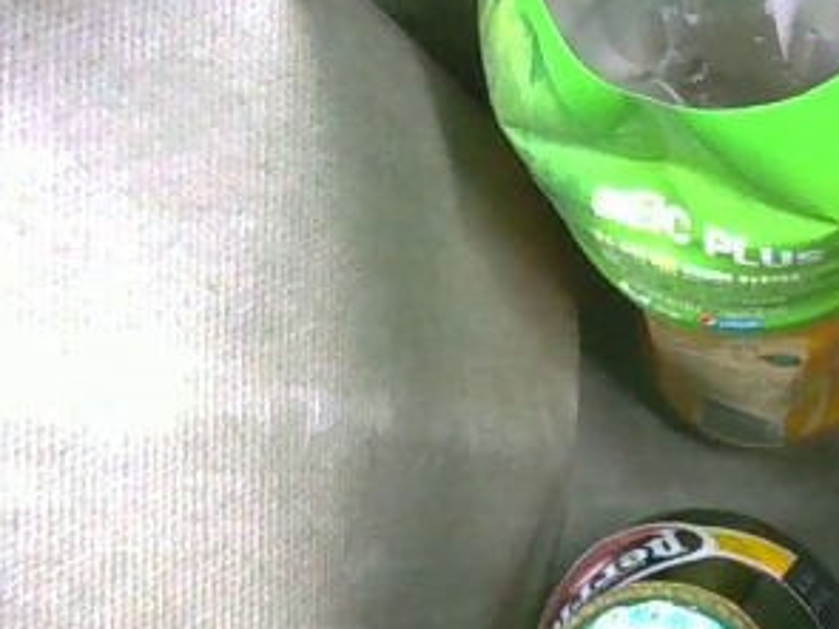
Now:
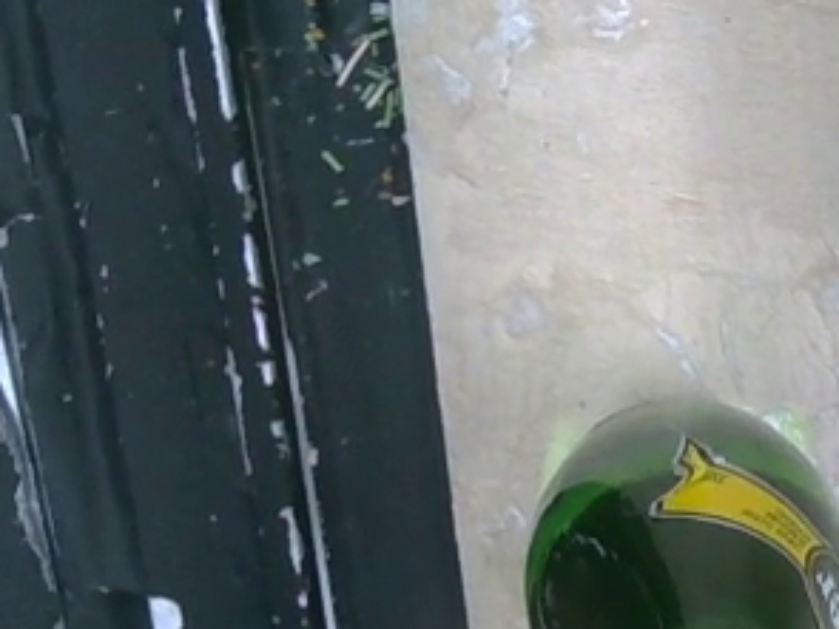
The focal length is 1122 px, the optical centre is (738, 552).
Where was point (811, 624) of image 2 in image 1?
moved
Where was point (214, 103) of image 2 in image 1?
out of view
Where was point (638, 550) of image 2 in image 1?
moved
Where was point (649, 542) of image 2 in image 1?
moved
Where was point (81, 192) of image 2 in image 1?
out of view
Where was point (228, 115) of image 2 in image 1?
out of view
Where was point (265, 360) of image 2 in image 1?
out of view
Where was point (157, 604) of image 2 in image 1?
out of view
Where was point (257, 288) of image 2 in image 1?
out of view
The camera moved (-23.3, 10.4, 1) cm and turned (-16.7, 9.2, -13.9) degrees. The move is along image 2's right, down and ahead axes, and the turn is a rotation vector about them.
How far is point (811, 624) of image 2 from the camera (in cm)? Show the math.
In image 1: it moved, so can't triangulate
Depth by eye ≈ 17.4 cm
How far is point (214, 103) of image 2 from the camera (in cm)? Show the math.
In image 1: out of view, so can't triangulate
Depth by eye ≈ 26.4 cm
